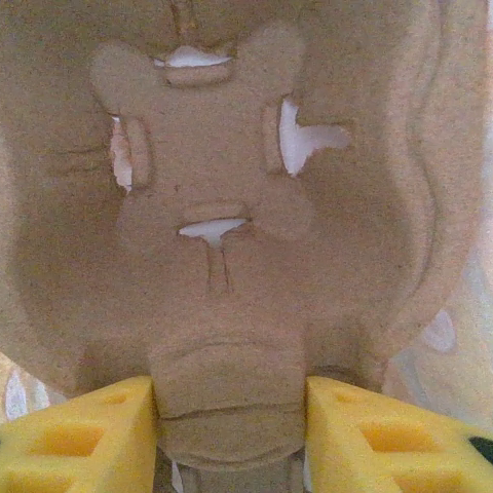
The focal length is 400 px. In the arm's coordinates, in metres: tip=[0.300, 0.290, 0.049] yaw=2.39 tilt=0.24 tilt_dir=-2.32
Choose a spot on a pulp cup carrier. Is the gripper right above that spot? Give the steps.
Pulp cup carrier: at (227, 205)
Where the gripper would land: (232, 394)
Offset right in the image ≈ -0.001 m
Offset up in the image ≈ 0.040 m
Image right, in the arm's axes = (cos(yaw), sin(yaw)) = (cos(2.39), sin(2.39)) = (-0.731, 0.683)
Image up, in the arm's axes = (-sin(yaw), cos(yaw)) = (-0.683, -0.731)
Move = offset right * image right + offset up * image up = -0.001 * (-0.731, 0.683) + 0.040 * (-0.683, -0.731) = (-0.027, -0.030) m
New position = tip + move = (0.300, 0.290) + (-0.027, -0.030) = (0.273, 0.260) m
Distance to move = sqrt((-0.027)^2 + (-0.030)^2) = 0.040 m
Lined up (within 0.02 m)? 0.040 >= 0.02, so no
